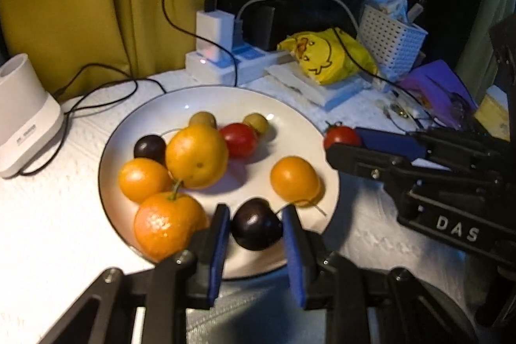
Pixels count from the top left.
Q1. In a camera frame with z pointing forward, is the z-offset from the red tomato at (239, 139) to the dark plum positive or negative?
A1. negative

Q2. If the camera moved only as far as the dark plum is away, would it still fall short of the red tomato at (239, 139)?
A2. yes

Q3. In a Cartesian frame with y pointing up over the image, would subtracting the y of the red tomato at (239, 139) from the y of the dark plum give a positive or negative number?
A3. negative

